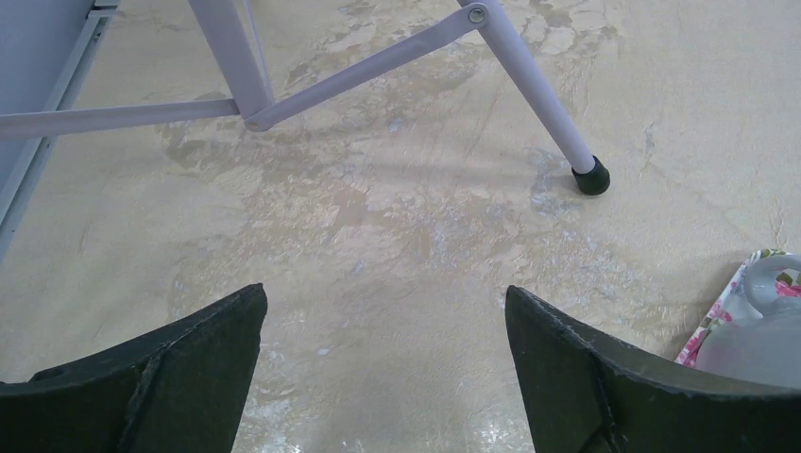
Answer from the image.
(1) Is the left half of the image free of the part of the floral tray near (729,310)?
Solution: yes
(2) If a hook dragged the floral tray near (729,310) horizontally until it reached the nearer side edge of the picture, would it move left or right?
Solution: right
